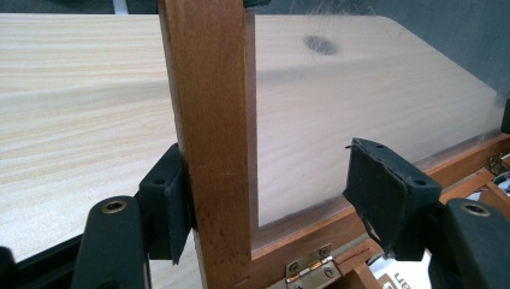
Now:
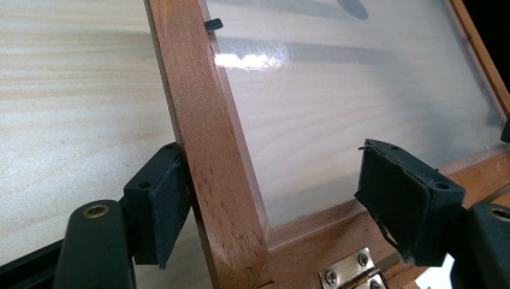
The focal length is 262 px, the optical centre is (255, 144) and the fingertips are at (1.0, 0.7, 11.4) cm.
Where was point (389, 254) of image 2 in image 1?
[346, 245]
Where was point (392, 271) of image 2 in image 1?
[344, 256]
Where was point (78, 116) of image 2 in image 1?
[99, 177]
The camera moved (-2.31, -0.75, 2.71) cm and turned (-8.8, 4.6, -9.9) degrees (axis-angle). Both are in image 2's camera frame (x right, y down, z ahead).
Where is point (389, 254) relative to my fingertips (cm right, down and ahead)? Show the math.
In image 1: (346, 245)
Lens distortion: small
With the camera's turn undone = (346, 245) rotated by (8.8, -4.6, 9.9) degrees = (305, 211)
Disparity in x = 305 - 389 = -84 px
Pixels from centre = 305 - 255 = 50 px
Depth = (focal length * move right - pixels from centre * move ahead) / disparity = (262 * (-2.31) - 50 * 2.71) / (-84) = (-605.22 - 135.5) / (-84) = -740.72 / (-84) = 8.8 cm
Right of the camera = (x - centre x) * depth / focal length = (389 - 255) * 8.8 / 262 = 4.5 cm
Down from the camera = (y - centre y) * depth / focal length = (254 - 144) * 8.8 / 262 = 3.7 cm
Offset = (right, down, depth) - fingertips = (4.5, 3.7, 8.8) - (1.0, 0.7, 11.4) = (3.5, 3.0, -2.6) cm
Between the fingers? no
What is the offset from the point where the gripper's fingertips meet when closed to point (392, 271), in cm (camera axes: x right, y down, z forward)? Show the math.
In image 1: (344, 256)
Lens distortion: small
With the camera's turn undone = (344, 256) rotated by (8.8, -4.6, 9.9) degrees = (302, 220)
Disparity in x = 302 - 392 = -90 px
Pixels from centre = 302 - 255 = 47 px
Depth = (focal length * move right - pixels from centre * move ahead) / disparity = (262 * (-2.31) - 47 * 2.71) / (-90) = (-605.22 - 127.37) / (-90) = -732.59 / (-90) = 8.1 cm
Right of the camera = (x - centre x) * depth / focal length = (392 - 255) * 8.1 / 262 = 4.2 cm
Down from the camera = (y - centre y) * depth / focal length = (271 - 144) * 8.1 / 262 = 3.9 cm
Offset = (right, down, depth) - fingertips = (4.2, 3.9, 8.1) - (1.0, 0.7, 11.4) = (3.2, 3.2, -3.3) cm
Between the fingers? no
